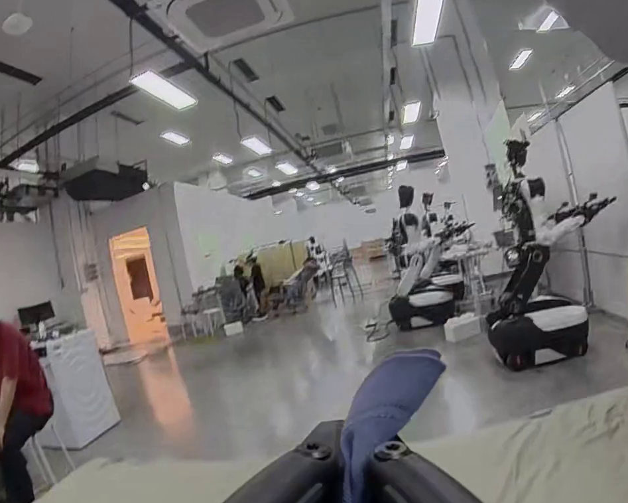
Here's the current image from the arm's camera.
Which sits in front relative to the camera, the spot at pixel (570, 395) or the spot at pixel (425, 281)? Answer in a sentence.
The nearer one is the spot at pixel (570, 395).

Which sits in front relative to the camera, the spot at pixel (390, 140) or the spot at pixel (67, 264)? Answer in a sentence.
The nearer one is the spot at pixel (67, 264).

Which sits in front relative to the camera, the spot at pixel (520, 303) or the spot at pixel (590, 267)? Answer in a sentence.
The nearer one is the spot at pixel (520, 303).

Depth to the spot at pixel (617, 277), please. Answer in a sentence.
The spot at pixel (617, 277) sits about 2.3 meters away.

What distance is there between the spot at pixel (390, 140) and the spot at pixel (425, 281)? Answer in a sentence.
I'd say 4.9 meters.

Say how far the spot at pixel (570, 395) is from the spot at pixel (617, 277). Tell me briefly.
Somewhere around 1.3 meters.

